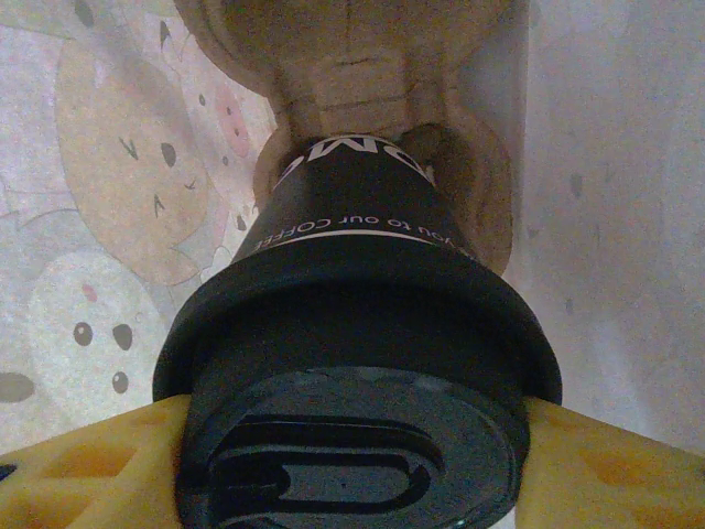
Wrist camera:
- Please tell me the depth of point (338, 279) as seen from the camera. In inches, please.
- roughly 2.9 in
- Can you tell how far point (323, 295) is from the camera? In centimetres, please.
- roughly 7.4 cm
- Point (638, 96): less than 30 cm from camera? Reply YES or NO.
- YES
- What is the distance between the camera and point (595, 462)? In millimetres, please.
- roughly 68 mm
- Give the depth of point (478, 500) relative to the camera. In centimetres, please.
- roughly 8.5 cm
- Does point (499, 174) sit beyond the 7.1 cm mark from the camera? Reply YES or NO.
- YES
